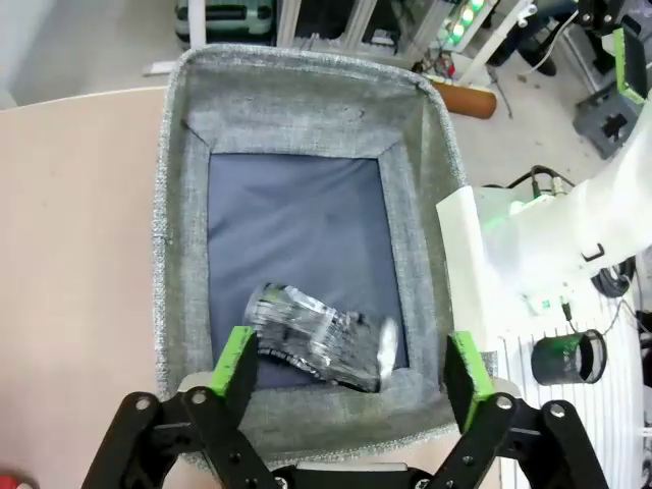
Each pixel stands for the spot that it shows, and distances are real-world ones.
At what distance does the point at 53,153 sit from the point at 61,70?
51.14 inches

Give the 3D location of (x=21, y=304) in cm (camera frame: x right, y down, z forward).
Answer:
(-27.2, 4.8, 24.8)

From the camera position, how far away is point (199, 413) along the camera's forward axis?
8.9 cm

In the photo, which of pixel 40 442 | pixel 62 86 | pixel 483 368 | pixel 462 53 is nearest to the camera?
pixel 483 368

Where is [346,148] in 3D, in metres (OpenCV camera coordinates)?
(0.020, -0.099, 0.350)

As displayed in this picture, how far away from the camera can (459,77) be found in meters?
1.520

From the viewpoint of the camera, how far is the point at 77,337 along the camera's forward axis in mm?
255

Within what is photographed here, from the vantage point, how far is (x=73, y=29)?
3.830ft

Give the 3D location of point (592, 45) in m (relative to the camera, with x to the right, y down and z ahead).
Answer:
(2.031, -1.562, 1.966)

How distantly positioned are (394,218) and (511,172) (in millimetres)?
1553

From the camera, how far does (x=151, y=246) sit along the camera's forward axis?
0.293 meters

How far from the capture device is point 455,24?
131.2cm

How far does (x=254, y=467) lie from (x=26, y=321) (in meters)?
0.301

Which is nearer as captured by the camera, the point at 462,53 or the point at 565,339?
the point at 565,339

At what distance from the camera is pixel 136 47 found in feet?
3.929

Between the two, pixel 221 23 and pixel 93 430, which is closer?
pixel 93 430

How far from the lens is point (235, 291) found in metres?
0.290

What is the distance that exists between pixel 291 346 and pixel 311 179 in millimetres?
158

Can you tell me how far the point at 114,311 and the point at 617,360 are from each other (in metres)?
0.818

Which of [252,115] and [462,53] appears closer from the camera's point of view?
[252,115]

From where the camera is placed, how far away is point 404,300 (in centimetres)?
31.7

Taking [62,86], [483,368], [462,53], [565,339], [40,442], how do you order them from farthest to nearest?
[462,53] > [62,86] > [565,339] > [40,442] > [483,368]

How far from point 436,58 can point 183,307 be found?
159.3cm
